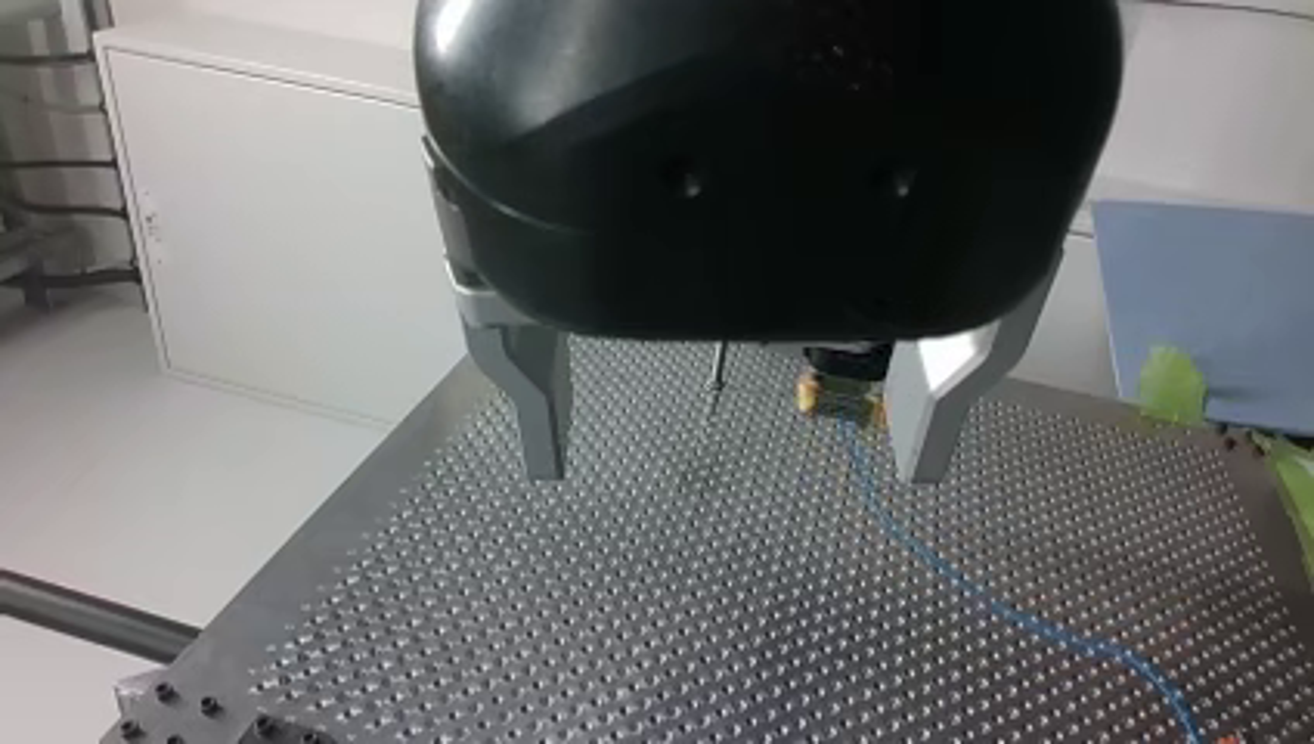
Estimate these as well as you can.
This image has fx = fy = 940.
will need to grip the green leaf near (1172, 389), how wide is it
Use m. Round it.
0.07 m
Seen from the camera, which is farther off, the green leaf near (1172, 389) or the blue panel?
the blue panel
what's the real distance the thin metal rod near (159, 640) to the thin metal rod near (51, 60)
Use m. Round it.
1.79 m
